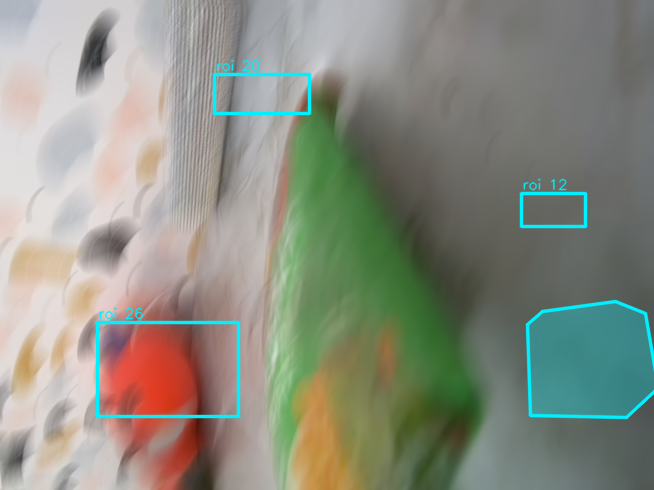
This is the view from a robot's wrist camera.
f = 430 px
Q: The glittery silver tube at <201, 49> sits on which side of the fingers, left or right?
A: Going by the photo, left.
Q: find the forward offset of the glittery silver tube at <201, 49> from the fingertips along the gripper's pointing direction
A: 197 mm more.
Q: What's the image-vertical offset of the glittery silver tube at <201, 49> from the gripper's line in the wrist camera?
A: Estimate: 65 mm up.
